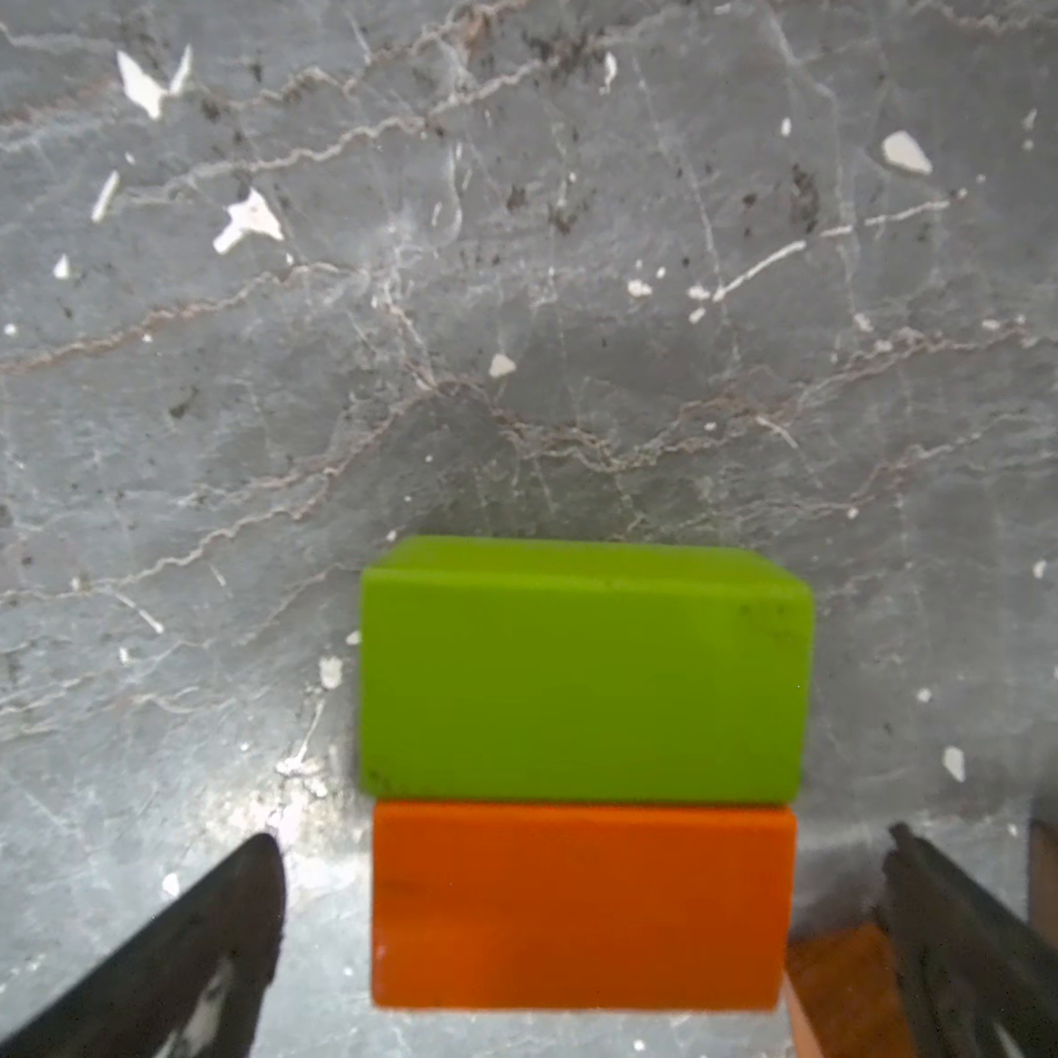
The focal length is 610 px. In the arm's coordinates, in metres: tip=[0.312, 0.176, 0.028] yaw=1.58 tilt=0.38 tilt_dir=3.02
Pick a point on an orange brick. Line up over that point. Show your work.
Orange brick: pixel (581, 902)
Going straight down, the gripper lands at: (601, 863)
Offset right in the picture ≈ -0.004 m
Offset up in the picture ≈ 0.002 m
Picture right, in the arm's axes = (cos(yaw), sin(yaw)) = (cos(1.58), sin(1.58)) = (-0.009, 1.000)
Picture up, in the arm's axes = (-sin(yaw), cos(yaw)) = (-1.000, -0.009)
Move = offset right * picture right + offset up * picture up = -0.004 * (-0.009, 1.000) + 0.002 * (-1.000, -0.009) = (-0.002, -0.004) m
Target = tip + move = (0.312, 0.176) + (-0.002, -0.004) = (0.310, 0.172) m
Length of the move = sqrt((-0.002)^2 + (-0.004)^2) = 0.004 m
Lined up already (within 0.02 m)? 0.004 < 0.02, so yes
